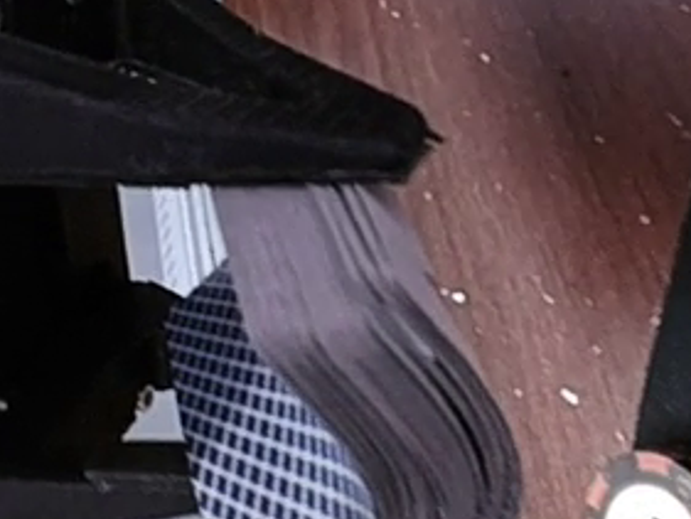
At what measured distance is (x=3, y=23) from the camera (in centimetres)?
11.0

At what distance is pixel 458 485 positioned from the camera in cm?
8.7

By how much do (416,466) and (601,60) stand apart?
123mm

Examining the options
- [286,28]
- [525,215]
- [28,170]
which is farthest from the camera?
[286,28]

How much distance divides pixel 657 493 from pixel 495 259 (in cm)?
8.2

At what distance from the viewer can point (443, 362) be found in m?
0.083

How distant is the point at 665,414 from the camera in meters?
0.159

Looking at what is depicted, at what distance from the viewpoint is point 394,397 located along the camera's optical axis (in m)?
0.081

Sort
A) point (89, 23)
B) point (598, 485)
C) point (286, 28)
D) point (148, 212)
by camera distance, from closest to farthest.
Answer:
point (89, 23) → point (598, 485) → point (286, 28) → point (148, 212)

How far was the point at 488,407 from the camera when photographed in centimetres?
8.6

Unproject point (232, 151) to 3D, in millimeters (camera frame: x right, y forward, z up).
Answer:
(-14, 100, 13)

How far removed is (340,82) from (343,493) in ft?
0.180

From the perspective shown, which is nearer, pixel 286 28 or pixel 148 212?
pixel 286 28

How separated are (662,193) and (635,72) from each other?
2.7 centimetres

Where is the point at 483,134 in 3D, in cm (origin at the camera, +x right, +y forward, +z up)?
(3.6, 21.7, 3.3)

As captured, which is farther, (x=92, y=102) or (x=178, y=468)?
(x=178, y=468)

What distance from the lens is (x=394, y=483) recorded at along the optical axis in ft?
0.279

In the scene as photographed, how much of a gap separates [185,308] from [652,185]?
9.7cm

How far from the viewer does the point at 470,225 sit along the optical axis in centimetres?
22.4

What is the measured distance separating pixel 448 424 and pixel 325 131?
1.52 inches

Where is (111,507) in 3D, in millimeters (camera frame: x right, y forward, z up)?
(-39, 133, -42)

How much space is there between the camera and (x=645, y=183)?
0.166m

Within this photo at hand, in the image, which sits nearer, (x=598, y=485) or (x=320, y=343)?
(x=320, y=343)
